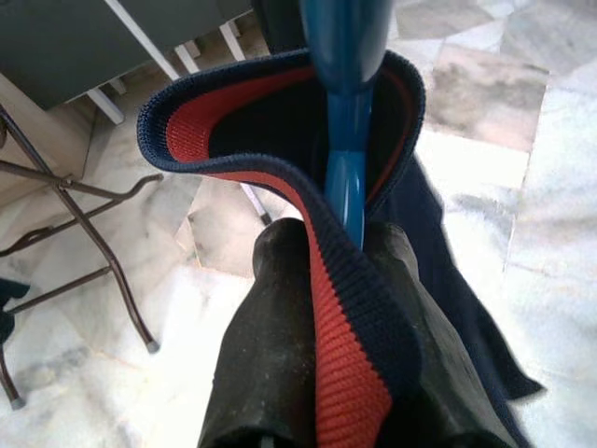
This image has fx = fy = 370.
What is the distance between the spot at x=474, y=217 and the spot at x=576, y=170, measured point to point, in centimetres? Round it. It comes to 23 cm.
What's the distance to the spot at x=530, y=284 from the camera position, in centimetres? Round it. The spot at x=530, y=284 sits about 69 cm away.
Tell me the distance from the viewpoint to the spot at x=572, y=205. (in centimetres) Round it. Its depth is about 74 cm.
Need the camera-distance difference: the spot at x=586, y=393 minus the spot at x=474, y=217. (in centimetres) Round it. -20 cm, approximately.
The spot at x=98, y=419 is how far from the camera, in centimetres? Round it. The spot at x=98, y=419 sits about 82 cm away.
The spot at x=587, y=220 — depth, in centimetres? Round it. Close to 72 cm.
